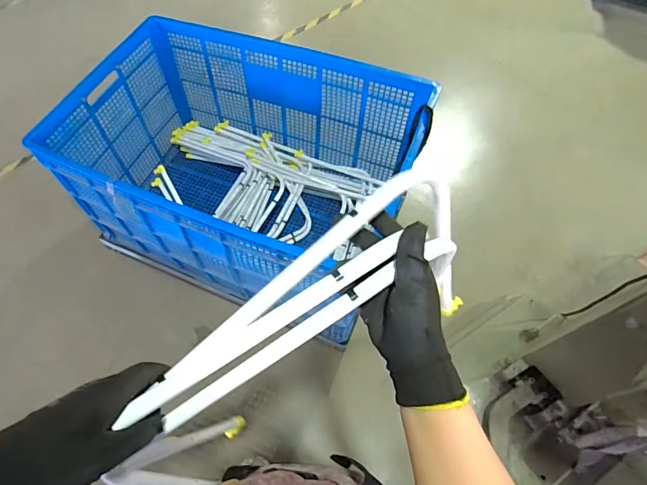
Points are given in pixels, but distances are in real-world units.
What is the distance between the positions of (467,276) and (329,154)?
0.802 metres

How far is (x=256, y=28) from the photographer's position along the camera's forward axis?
2303mm

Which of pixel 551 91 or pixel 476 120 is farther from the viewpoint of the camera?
pixel 476 120

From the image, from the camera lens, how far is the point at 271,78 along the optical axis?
142.8cm

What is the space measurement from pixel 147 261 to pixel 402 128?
1.088 m

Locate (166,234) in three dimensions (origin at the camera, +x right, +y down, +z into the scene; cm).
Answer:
(-50.0, -2.7, 121.5)

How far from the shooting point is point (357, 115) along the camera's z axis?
4.729 feet

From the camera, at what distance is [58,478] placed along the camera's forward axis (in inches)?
10.12

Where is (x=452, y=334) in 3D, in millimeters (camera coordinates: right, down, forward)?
(461, 334, 1534)

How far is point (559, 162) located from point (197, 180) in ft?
5.480

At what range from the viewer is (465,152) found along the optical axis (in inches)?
95.54

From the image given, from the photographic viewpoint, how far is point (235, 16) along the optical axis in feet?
7.098

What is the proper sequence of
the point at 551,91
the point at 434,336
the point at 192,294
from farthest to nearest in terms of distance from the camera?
the point at 551,91
the point at 192,294
the point at 434,336

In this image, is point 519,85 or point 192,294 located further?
point 519,85

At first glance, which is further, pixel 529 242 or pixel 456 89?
pixel 456 89

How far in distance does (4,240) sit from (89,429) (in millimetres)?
2298

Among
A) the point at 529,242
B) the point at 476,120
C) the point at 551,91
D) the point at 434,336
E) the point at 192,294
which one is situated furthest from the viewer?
the point at 476,120

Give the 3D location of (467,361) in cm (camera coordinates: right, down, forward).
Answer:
(48.6, 40.9, 146.0)

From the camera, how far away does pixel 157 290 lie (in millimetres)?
1579

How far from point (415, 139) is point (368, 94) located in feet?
1.003

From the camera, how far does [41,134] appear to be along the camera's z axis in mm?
1115

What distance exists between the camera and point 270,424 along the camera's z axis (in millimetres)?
1373

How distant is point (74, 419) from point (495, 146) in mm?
2156
